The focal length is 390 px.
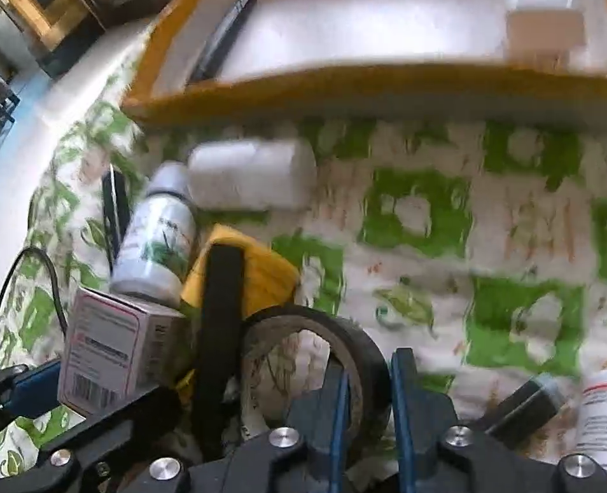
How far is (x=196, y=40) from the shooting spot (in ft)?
0.914

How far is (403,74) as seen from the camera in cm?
14.3

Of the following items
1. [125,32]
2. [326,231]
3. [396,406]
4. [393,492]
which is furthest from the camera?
[125,32]

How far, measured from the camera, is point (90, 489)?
0.082 meters

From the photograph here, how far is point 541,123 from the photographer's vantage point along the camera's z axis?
0.141m

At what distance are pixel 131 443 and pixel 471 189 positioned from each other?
6.00 inches

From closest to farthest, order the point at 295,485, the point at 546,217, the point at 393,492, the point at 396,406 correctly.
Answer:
1. the point at 295,485
2. the point at 396,406
3. the point at 393,492
4. the point at 546,217

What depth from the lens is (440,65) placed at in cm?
13.2

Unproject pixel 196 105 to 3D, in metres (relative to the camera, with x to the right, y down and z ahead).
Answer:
(-0.063, -0.079, 0.207)

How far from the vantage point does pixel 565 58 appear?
13.2 cm

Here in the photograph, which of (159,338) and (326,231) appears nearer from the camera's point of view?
(159,338)

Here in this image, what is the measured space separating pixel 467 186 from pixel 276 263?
0.267 feet

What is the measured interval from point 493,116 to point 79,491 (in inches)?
7.89

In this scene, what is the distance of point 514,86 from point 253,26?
0.706 ft

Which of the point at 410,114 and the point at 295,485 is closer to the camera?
the point at 295,485

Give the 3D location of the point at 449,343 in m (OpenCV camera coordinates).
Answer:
(0.050, 0.034, 0.127)

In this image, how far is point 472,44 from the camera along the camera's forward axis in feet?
0.592

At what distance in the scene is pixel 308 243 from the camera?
168mm

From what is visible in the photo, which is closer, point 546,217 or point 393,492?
point 393,492

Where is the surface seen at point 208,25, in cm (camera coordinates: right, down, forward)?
(-8.7, -18.3, 28.4)

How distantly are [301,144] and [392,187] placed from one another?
45 mm

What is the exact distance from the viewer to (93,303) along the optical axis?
0.123 m

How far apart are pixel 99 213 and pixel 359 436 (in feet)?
0.675
